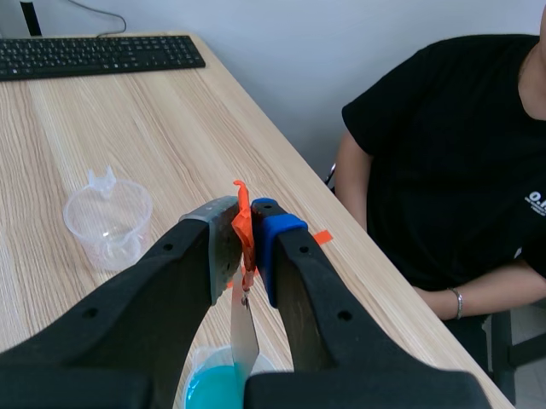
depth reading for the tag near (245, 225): 11 cm.
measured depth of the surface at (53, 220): 45 cm.
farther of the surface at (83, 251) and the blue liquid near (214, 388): The surface at (83, 251).
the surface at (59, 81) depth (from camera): 62 cm.
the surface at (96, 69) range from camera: 65 cm.
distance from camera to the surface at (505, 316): 130 cm.
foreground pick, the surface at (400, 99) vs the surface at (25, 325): The surface at (25, 325).
